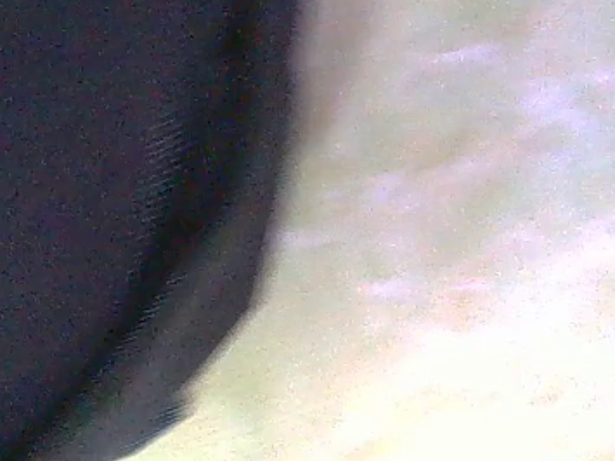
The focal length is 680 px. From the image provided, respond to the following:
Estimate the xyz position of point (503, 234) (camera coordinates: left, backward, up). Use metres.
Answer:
(-0.051, -0.184, -0.001)

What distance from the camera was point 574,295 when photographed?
7.05 inches

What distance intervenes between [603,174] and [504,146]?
25 mm

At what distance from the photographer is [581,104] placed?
0.602ft

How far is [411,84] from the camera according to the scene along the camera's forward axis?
192 millimetres

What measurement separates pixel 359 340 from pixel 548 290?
0.051 meters

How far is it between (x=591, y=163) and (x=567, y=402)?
2.43 inches

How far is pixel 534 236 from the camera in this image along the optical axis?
0.598 ft

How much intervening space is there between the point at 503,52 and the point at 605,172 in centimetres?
4.1

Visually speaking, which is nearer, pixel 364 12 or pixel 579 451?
pixel 579 451

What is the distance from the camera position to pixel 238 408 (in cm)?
19.3

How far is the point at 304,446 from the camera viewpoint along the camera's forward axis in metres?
0.188

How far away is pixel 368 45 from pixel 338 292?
0.229ft

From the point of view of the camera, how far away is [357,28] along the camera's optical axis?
7.74 inches

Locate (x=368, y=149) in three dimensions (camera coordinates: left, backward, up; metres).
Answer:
(-0.016, -0.193, 0.022)

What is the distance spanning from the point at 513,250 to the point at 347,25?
0.078 m

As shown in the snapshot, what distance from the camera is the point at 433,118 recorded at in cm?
19.0

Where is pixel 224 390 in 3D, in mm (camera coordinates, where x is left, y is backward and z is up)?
(24, -194, -47)

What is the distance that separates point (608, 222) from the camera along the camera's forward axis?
0.179 metres
